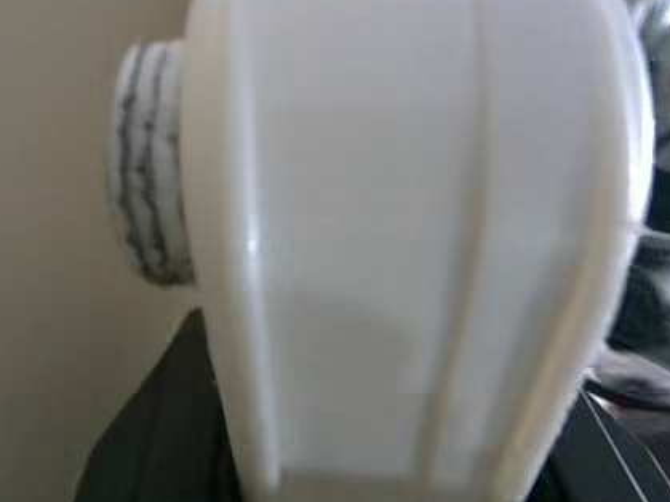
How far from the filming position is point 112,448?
63mm

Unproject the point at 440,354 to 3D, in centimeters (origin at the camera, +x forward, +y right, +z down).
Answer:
(5.6, 0.9, 0.9)

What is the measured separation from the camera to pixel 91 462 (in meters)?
0.062

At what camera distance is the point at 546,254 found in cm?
5.7

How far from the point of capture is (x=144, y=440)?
6.3cm

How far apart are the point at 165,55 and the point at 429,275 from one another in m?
0.033

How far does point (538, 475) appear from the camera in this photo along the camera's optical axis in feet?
0.209

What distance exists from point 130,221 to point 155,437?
0.023 meters

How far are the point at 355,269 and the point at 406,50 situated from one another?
2.0 centimetres

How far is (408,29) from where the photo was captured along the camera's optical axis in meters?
0.056

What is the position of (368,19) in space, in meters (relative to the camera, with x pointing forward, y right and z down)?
(0.056, 0.003, -0.020)

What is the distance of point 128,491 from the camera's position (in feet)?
0.195

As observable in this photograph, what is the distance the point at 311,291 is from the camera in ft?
0.179

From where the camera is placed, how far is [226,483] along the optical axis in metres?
0.064

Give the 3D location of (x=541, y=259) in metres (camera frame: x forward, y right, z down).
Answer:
(0.057, 0.018, 0.001)

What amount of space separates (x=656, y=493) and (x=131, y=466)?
0.052 m
